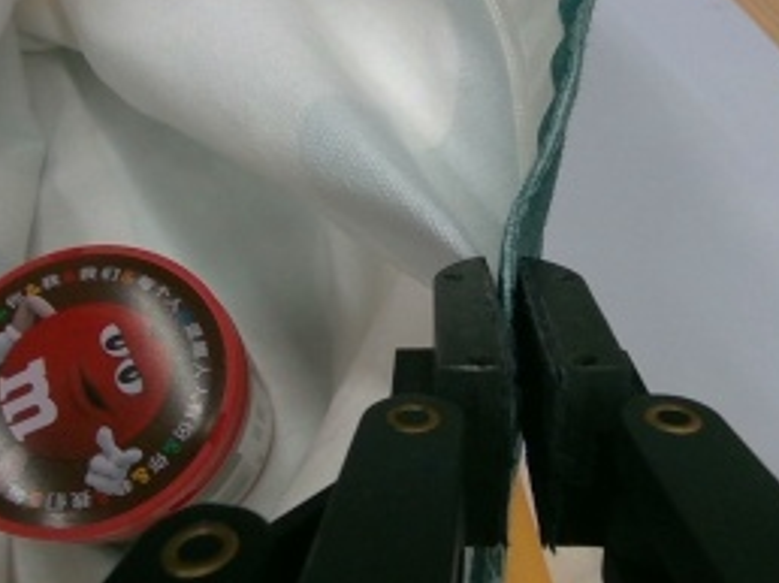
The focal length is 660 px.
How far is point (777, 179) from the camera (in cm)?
27.6
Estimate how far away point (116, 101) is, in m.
0.242
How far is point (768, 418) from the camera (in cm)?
23.6
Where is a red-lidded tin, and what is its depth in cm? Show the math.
Position in the image: (98, 415)
Endpoints: (96, 246), (96, 539)
Size in pixels = 539 - 246 = 293 px
Real size: about 6.3 cm
Depth = focal length * real size / size in pixels = 660 * 6.3 / 293 = 14.2 cm
